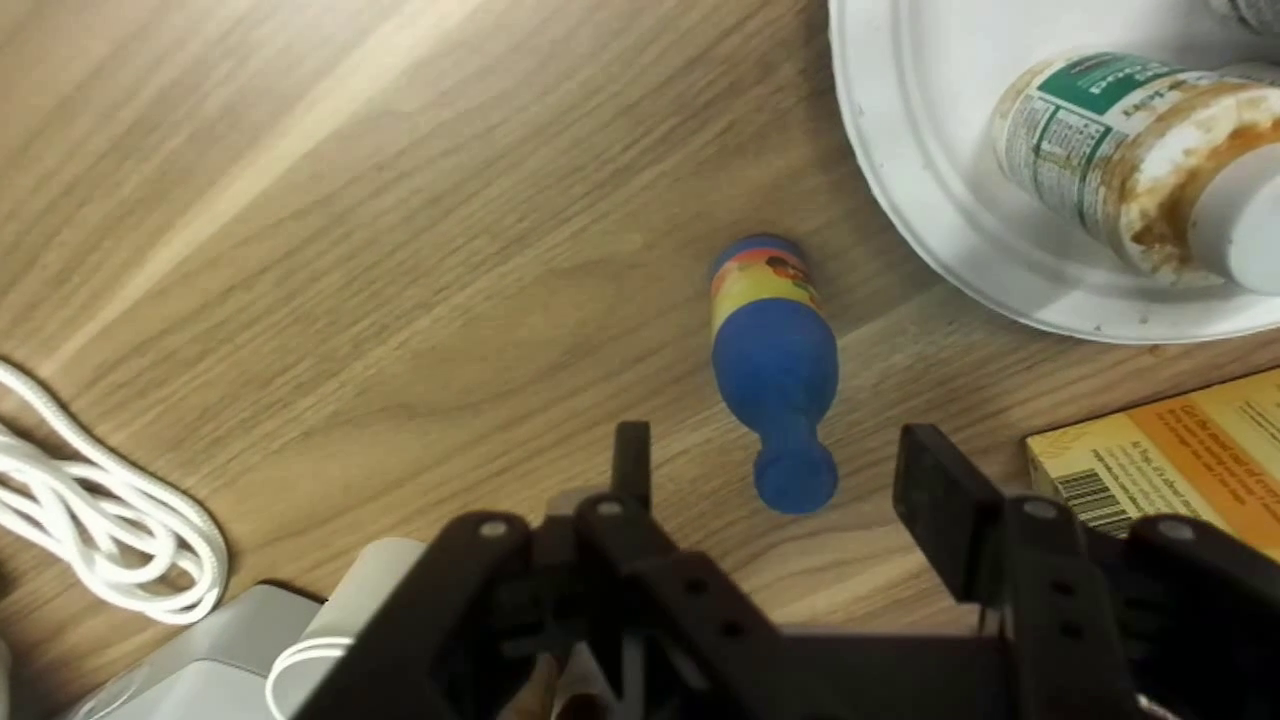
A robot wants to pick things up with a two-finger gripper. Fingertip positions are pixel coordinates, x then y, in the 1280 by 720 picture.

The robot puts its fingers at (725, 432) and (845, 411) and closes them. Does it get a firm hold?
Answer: Yes

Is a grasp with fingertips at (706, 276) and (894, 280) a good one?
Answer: No

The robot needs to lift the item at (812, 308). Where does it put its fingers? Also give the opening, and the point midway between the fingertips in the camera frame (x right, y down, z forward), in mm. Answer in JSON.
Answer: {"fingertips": [[698, 354], [877, 428]], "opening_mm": 48, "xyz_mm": [35, 7, 174]}

